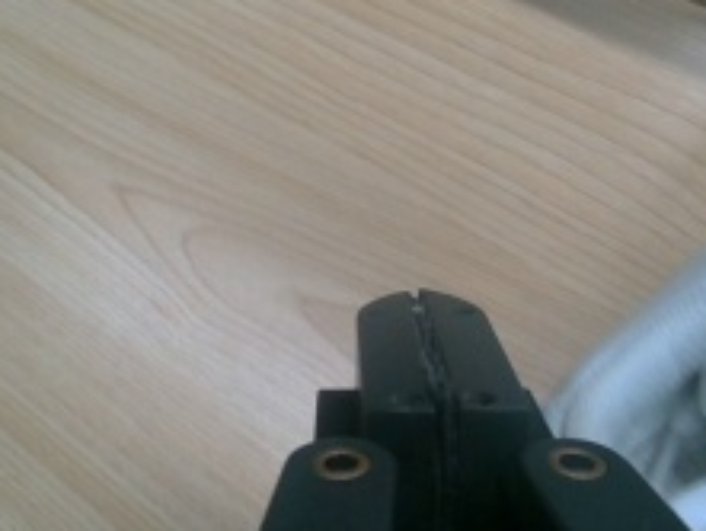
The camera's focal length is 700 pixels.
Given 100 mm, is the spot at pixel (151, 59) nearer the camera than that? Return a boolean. False
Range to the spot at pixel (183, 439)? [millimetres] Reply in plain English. The estimated depth of the spot at pixel (183, 439) from the camera is 179 mm.
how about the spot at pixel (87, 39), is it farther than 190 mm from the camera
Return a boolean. True
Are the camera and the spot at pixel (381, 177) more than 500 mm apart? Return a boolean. False
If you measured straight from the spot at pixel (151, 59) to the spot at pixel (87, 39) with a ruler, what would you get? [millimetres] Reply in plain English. As the crow flies, the spot at pixel (151, 59) to the spot at pixel (87, 39) is 27 mm.
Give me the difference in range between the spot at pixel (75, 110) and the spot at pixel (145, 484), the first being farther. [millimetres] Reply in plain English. Relative to the camera, the spot at pixel (75, 110) is deeper than the spot at pixel (145, 484) by 69 mm.
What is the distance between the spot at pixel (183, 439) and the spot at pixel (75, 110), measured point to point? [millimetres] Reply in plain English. A string stretched from the spot at pixel (183, 439) to the spot at pixel (75, 110) would measure 127 mm.
